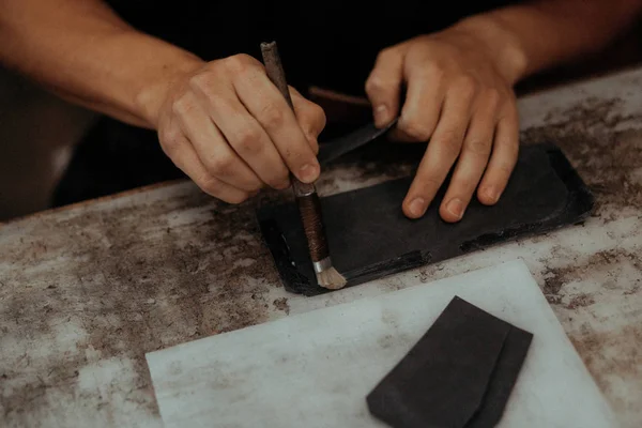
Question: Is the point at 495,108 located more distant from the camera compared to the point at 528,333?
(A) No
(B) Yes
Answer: (B) Yes

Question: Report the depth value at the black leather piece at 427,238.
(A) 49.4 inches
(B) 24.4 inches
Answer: (B) 24.4 inches

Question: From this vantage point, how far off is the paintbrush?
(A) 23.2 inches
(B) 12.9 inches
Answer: (A) 23.2 inches

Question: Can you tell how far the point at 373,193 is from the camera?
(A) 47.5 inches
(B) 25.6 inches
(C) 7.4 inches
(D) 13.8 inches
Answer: (B) 25.6 inches

